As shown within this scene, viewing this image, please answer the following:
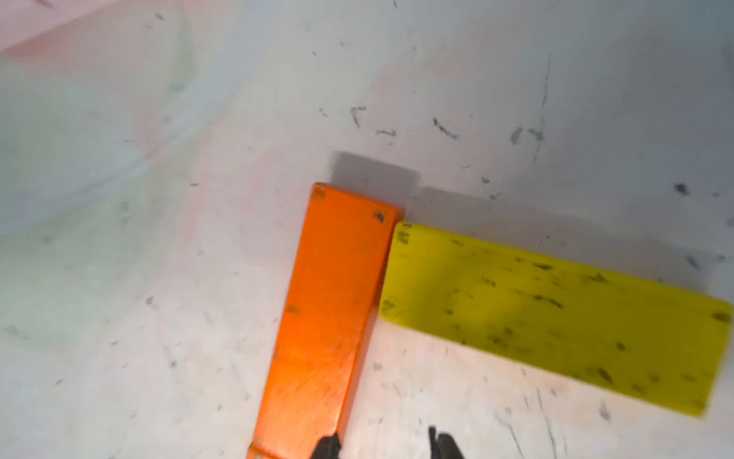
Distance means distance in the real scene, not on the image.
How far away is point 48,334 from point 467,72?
0.215 meters

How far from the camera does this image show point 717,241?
0.107 meters

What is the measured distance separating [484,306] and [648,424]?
0.196ft

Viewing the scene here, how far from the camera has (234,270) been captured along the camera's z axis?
6.12 inches

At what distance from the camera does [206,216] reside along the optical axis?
0.158m

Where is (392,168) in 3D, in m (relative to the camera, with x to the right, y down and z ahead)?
(0.009, -0.019, 0.134)

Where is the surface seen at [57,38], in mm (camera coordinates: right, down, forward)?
(-137, -79, 176)

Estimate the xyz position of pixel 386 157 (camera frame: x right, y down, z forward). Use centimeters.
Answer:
(0.7, -2.3, 13.4)

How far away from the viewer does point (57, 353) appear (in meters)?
0.188

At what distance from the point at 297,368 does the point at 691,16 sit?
0.497 ft

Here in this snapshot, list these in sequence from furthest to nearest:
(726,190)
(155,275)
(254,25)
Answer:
(155,275), (254,25), (726,190)

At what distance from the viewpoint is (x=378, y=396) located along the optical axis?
0.140 m

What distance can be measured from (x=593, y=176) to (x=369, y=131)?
7.1 centimetres

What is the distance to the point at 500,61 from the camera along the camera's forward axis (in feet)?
0.398

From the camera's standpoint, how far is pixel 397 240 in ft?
0.391

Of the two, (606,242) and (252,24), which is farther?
(252,24)

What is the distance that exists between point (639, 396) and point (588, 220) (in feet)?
0.152

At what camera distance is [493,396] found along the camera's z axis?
0.128 m

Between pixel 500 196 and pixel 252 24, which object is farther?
pixel 252 24

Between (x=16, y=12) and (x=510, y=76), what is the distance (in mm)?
185

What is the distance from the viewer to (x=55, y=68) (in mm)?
178

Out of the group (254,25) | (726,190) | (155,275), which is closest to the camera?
(726,190)

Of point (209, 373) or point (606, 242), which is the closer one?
point (606, 242)
